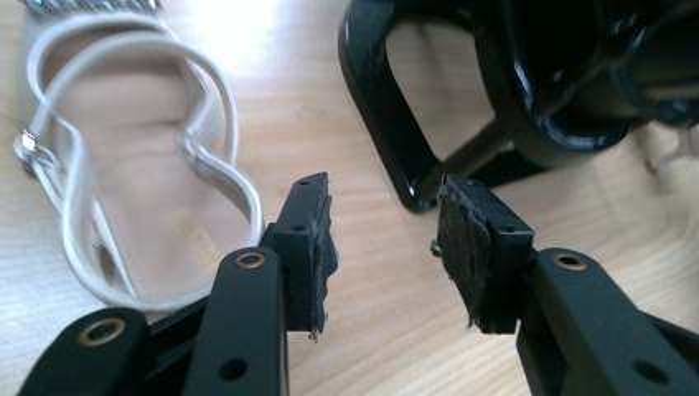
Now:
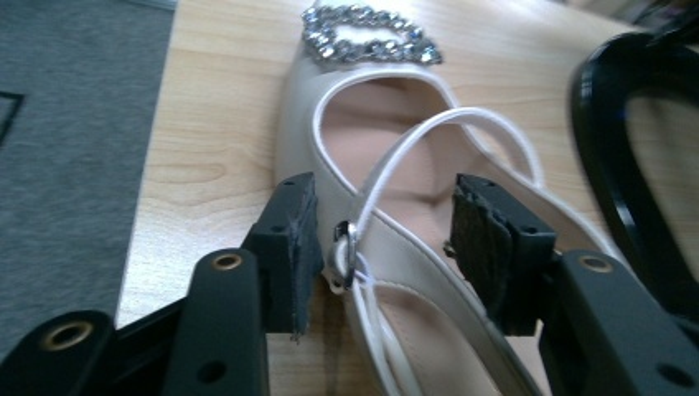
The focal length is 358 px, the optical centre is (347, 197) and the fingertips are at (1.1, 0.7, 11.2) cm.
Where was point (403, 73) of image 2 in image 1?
[119, 20]
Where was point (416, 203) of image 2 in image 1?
[162, 126]
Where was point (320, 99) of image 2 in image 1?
[34, 49]
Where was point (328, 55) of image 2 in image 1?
[36, 8]
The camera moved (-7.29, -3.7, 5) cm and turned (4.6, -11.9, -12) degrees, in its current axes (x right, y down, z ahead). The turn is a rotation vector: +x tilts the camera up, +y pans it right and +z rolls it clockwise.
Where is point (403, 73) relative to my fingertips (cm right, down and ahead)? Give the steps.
In image 1: (119, 20)
Lens distortion: small
Corrected for the turn = (119, 20) rotated by (-4.6, 11.9, 12) degrees = (250, 38)
Parallax in x = 250 - 403 = -153 px
Pixels from centre = 250 - 347 = -97 px
Depth = (focal length * move right - pixels from centre * move ahead) / parallax = (358 * (-7.29) - (-97) * 5) / (-153) = (-2609.82 - (-485)) / (-153) = -2124.82 / (-153) = 13.9 cm
Right of the camera = (x - centre x) * depth / focal length = (403 - 347) * 13.9 / 358 = 2.2 cm
Down from the camera = (y - centre y) * depth / focal length = (73 - 197) * 13.9 / 358 = -4.8 cm
Offset = (right, down, depth) - fingertips = (2.2, -4.8, 13.9) - (1.1, 0.7, 11.2) = (1.1, -5.5, 2.7) cm
If I closed now, would that point be between the fingertips? no
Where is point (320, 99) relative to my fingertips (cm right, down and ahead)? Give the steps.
In image 1: (34, 49)
Lens distortion: small
Corrected for the turn = (34, 49) rotated by (-4.6, 11.9, 12) degrees = (180, 53)
Parallax in x = 180 - 320 = -140 px
Pixels from centre = 180 - 347 = -167 px
Depth = (focal length * move right - pixels from centre * move ahead) / parallax = (358 * (-7.29) - (-167) * 5) / (-140) = (-2609.82 - (-835)) / (-140) = -1774.82 / (-140) = 12.7 cm
Right of the camera = (x - centre x) * depth / focal length = (320 - 347) * 12.7 / 358 = -1.0 cm
Down from the camera = (y - centre y) * depth / focal length = (99 - 197) * 12.7 / 358 = -3.5 cm
Offset = (right, down, depth) - fingertips = (-1.0, -3.5, 12.7) - (1.1, 0.7, 11.2) = (-2.1, -4.2, 1.5) cm
If I closed now, would that point be between the fingertips? no
